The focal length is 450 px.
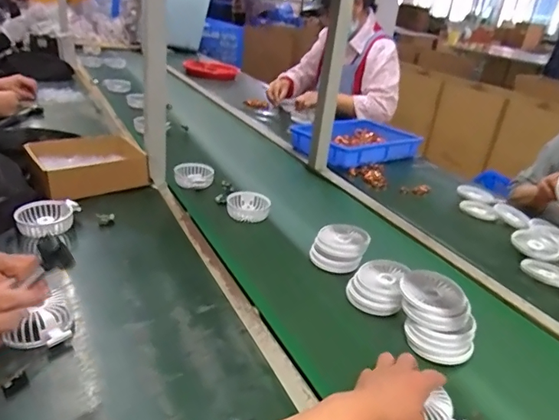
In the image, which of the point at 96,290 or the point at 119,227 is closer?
the point at 96,290

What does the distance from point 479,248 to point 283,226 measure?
19.82 inches

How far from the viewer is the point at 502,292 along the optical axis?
0.78 meters

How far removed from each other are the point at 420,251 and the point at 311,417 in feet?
2.04

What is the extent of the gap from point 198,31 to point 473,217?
195.2 cm

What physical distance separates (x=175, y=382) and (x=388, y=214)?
644 mm

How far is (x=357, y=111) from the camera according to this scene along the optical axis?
159.9 centimetres

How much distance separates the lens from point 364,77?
5.200 ft

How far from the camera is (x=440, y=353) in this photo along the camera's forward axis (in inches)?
23.71

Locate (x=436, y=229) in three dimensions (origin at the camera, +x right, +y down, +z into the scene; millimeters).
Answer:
(351, 44, 1010)

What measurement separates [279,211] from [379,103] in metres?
0.61

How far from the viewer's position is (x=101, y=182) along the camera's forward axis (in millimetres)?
927

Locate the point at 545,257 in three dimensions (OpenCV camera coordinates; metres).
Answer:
(0.517, 0.093, 0.874)

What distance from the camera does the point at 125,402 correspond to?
0.50 metres

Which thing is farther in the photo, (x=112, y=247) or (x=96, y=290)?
(x=112, y=247)

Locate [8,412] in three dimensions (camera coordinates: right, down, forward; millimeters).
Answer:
(-286, 214, 476)

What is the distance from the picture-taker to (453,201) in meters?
1.11

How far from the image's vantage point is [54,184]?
879 millimetres

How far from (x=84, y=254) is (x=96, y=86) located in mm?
1229

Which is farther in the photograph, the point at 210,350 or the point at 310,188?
the point at 310,188

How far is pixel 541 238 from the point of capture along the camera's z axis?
2.999 feet

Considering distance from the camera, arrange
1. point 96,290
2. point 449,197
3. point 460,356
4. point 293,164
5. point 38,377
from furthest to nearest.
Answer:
point 293,164
point 449,197
point 96,290
point 460,356
point 38,377

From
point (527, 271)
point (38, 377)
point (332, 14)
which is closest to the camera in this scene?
point (38, 377)
